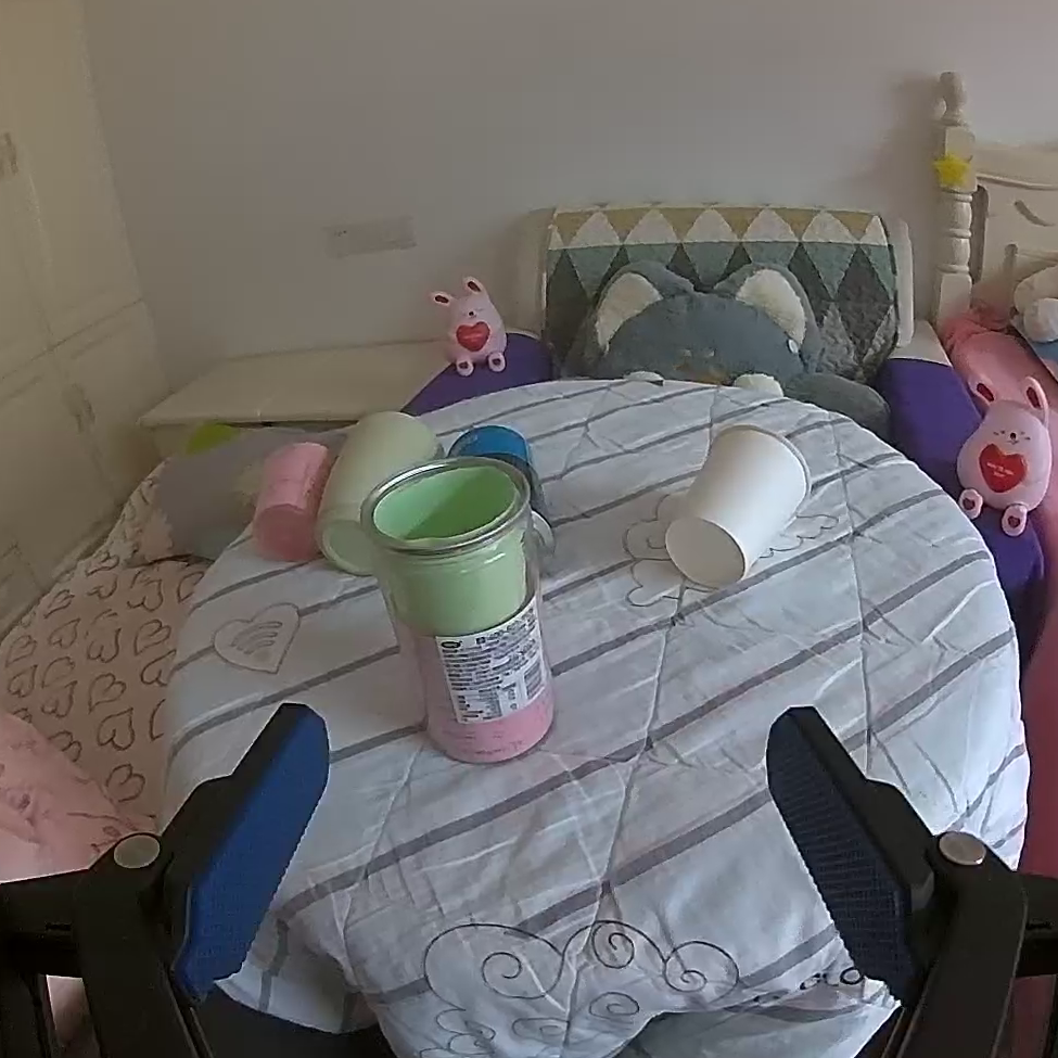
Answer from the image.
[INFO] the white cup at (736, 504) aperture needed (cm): 6
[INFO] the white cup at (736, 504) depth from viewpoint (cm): 37
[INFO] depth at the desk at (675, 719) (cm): 31
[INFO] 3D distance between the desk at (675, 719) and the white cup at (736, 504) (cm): 13
